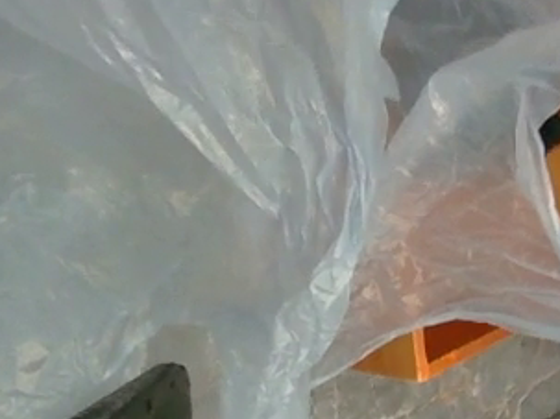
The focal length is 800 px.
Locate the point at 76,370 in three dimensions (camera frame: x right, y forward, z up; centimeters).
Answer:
(-7.3, 30.1, -5.9)

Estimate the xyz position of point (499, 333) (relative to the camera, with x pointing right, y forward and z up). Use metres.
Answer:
(0.110, 0.384, -0.062)

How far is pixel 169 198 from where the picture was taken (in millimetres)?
325

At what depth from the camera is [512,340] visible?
47.1 centimetres

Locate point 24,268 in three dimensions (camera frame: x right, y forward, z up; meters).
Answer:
(-0.087, 0.291, -0.021)

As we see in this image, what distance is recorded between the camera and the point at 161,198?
0.323 meters

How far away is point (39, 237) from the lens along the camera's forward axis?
0.964ft

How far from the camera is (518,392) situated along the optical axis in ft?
1.562

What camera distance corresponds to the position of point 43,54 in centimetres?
29.6

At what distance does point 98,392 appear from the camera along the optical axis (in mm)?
306

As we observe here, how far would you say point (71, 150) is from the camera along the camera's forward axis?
30.2 centimetres

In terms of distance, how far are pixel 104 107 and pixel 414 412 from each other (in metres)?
0.225

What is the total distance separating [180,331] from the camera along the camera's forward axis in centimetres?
32.7
